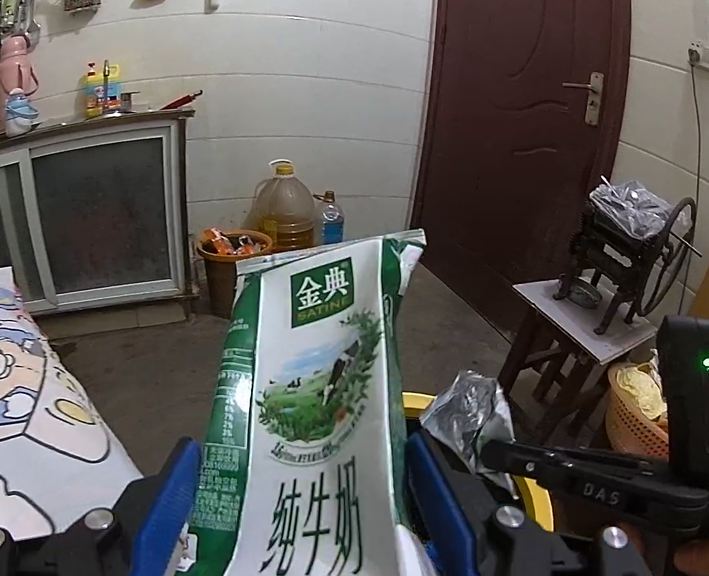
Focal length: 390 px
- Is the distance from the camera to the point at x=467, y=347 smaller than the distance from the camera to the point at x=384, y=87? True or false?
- True
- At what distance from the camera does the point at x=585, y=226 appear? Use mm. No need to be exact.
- 807 millimeters
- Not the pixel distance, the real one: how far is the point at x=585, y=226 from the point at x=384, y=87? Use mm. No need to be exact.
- 1315 millimeters
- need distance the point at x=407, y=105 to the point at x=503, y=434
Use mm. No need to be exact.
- 1932 millimeters
